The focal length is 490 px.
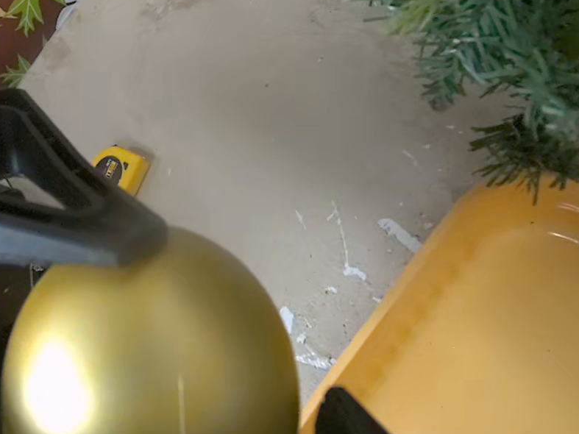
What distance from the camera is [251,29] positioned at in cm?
47.7

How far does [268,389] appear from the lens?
0.315 feet

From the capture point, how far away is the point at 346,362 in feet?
1.048

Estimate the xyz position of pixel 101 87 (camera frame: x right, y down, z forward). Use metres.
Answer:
(-0.209, -0.135, 0.525)

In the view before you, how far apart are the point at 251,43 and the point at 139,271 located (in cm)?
41.8

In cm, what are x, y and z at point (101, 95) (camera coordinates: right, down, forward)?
(-20.8, -12.6, 52.3)

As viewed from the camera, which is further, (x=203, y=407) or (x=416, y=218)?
(x=416, y=218)

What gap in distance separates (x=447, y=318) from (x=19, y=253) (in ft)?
1.055

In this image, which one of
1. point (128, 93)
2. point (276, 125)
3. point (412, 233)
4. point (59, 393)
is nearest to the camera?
point (59, 393)

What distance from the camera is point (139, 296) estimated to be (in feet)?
0.285

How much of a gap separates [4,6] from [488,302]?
0.597 metres

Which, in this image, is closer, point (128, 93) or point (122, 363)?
point (122, 363)

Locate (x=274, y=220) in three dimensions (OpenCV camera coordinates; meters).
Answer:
(-0.015, 0.002, 0.424)

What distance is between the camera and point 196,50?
1.616 ft

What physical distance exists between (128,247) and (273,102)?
1.235 ft

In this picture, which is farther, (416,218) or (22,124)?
(416,218)

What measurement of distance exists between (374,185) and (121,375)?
0.339 m

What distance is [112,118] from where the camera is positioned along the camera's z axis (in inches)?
19.99

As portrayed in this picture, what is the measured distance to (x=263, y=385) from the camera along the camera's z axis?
0.095m

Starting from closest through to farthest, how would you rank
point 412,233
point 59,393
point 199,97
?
point 59,393, point 412,233, point 199,97

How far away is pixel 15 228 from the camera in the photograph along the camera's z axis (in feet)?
0.273

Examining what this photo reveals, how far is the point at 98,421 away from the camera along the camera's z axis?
0.083 metres
